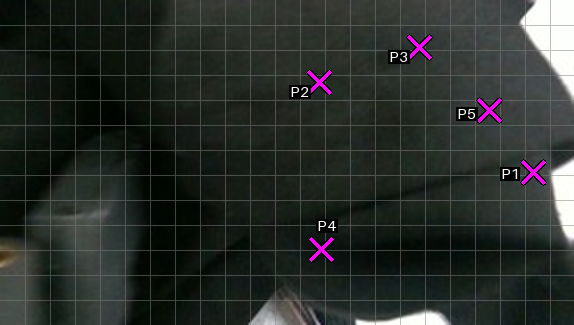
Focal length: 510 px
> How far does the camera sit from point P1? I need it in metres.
0.076 metres
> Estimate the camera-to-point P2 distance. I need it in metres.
0.074 metres
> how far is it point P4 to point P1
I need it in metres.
0.032 metres
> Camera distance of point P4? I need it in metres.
0.080 metres
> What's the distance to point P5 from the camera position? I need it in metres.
0.074 metres
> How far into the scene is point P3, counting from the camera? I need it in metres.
0.073 metres
